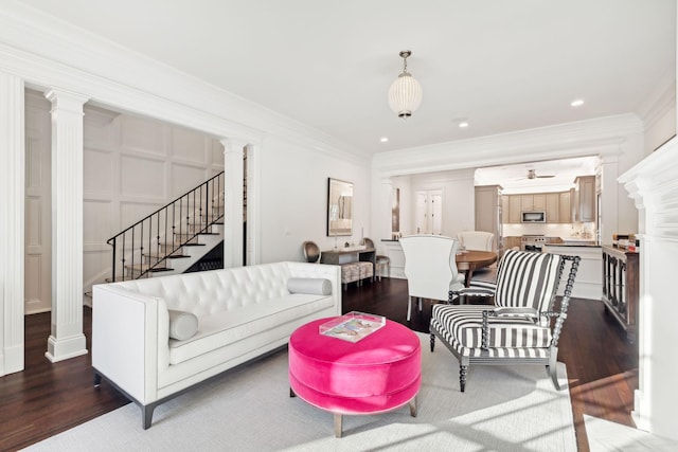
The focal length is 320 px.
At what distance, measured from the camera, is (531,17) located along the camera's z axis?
254cm

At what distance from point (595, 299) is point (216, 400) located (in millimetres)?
5699

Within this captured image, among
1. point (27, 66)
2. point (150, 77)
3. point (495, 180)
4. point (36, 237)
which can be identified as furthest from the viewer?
point (495, 180)

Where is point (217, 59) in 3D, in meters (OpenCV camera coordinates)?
(-1.23, -1.69, 3.24)

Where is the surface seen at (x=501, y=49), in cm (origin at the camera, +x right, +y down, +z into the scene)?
(152, -165, 299)

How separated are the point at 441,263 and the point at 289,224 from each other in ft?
8.25

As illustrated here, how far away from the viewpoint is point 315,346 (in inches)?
79.9

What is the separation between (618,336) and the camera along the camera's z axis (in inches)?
138

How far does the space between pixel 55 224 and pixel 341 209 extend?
4.47 meters

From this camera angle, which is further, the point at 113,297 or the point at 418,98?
the point at 418,98

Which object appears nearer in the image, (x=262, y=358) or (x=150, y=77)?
(x=262, y=358)

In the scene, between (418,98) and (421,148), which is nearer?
(418,98)

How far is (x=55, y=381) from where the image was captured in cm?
245

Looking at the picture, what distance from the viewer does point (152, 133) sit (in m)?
5.62

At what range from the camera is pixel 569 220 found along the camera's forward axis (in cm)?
980

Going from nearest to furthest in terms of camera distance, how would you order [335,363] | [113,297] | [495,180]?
[335,363] → [113,297] → [495,180]

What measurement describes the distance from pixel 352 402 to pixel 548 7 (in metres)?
3.12

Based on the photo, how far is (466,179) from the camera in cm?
884

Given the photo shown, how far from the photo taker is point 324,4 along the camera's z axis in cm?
240

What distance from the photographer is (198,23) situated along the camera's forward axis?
2.65 metres

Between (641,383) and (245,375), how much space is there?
2729mm

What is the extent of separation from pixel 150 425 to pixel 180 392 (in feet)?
0.73

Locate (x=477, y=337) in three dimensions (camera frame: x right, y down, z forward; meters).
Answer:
(1.02, 0.82, 2.36)
